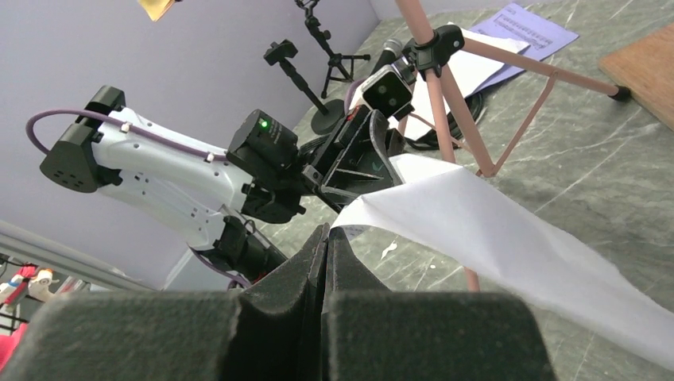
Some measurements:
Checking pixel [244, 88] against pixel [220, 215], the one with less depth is pixel [220, 215].
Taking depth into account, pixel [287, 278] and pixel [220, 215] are 54 centimetres apart.
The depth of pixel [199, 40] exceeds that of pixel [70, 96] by 11 centimetres.
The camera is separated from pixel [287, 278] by 9 centimetres.
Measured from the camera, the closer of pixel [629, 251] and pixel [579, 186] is pixel [629, 251].
